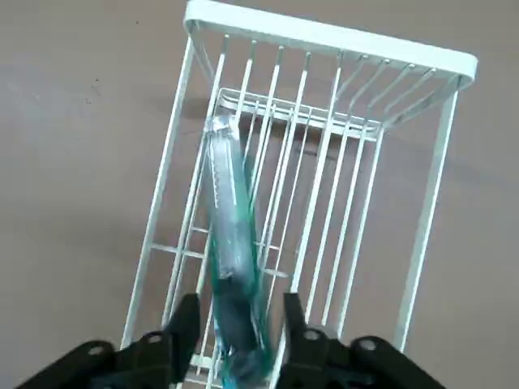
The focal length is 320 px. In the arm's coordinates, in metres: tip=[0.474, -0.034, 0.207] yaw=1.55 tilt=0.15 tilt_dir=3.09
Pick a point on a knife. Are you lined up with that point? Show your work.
Knife: pixel (231, 244)
Going straight down, the gripper lands at: (245, 293)
Gap right in the picture ≈ -0.008 m
Gap up in the picture ≈ 0.027 m
Picture right, in the arm's axes = (cos(yaw), sin(yaw)) = (cos(1.55), sin(1.55)) = (0.021, 1.000)
Picture up, in the arm's axes = (-sin(yaw), cos(yaw)) = (-1.000, 0.021)
Move = gap right × picture right + gap up × picture up = -0.008 × (0.021, 1.000) + 0.027 × (-1.000, 0.021) = (-0.027, -0.007) m
Target = tip + move = (0.474, -0.034) + (-0.027, -0.007) = (0.447, -0.041) m
Length of the move = √((-0.027)² + (-0.007)²) = 0.028 m
Lined up (within 0.02 m)? 0.028 ≥ 0.02, so no
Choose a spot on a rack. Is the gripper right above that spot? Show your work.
Rack: pixel (324, 36)
Going straight down, the gripper lands at: (245, 293)
Gap right in the picture ≈ 0.047 m
Gap up in the picture ≈ 0.146 m
Picture right, in the arm's axes = (cos(yaw), sin(yaw)) = (cos(1.55), sin(1.55)) = (0.021, 1.000)
Picture up, in the arm's axes = (-sin(yaw), cos(yaw)) = (-1.000, 0.021)
Move = gap right × picture right + gap up × picture up = 0.047 × (0.021, 1.000) + 0.146 × (-1.000, 0.021) = (-0.145, 0.050) m
Target = tip + move = (0.474, -0.034) + (-0.145, 0.050) = (0.329, 0.016) m
Length of the move = √((-0.145)² + 0.050²) = 0.153 m
Lined up (within 0.02 m)? 0.153 ≥ 0.02, so no
